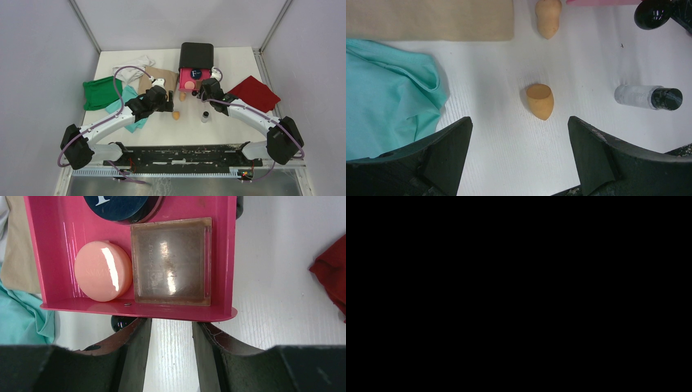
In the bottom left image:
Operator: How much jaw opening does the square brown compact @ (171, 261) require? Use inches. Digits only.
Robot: 2.5
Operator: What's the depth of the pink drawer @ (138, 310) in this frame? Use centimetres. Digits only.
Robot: 13.7
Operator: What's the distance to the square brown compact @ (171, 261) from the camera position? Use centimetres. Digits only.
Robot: 13.8
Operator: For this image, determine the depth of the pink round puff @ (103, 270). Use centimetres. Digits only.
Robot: 15.2
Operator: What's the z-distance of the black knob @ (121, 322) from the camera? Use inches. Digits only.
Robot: 8.0
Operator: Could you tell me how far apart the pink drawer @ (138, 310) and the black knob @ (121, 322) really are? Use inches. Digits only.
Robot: 3.0
